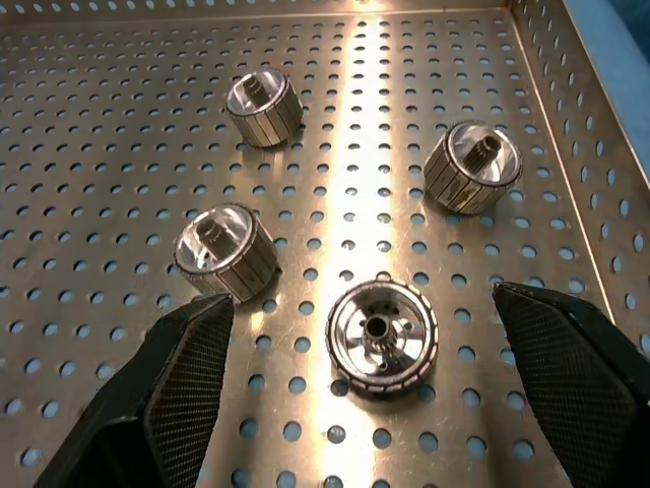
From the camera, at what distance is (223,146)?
20.8 centimetres

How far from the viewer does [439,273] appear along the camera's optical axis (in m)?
0.159

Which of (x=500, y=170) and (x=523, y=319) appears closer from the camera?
(x=523, y=319)

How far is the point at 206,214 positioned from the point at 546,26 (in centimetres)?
19.9

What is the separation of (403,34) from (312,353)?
0.206 meters

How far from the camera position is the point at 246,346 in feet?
0.484

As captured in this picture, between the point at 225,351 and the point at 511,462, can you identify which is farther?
the point at 511,462

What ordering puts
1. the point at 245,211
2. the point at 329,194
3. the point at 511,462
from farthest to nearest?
the point at 329,194, the point at 245,211, the point at 511,462

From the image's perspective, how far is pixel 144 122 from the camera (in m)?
0.222

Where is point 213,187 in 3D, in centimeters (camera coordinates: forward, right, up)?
(19.3, -5.3, 2.9)

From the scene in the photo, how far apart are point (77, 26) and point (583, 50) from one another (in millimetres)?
314

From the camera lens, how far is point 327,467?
0.124 metres

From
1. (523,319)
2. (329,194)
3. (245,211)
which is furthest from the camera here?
(329,194)

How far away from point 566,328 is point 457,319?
7.3cm

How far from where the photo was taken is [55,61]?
0.848ft

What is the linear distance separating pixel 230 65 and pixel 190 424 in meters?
0.226

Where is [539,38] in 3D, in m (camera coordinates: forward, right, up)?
(0.213, 0.117, 0.114)

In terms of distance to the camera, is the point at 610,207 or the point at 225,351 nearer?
the point at 225,351

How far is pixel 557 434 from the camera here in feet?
0.254

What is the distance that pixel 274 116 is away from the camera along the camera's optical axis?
0.191m

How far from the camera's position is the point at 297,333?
149mm

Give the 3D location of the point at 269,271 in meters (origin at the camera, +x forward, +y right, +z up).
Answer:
(0.157, -0.021, -0.009)

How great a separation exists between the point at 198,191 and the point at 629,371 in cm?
17.8
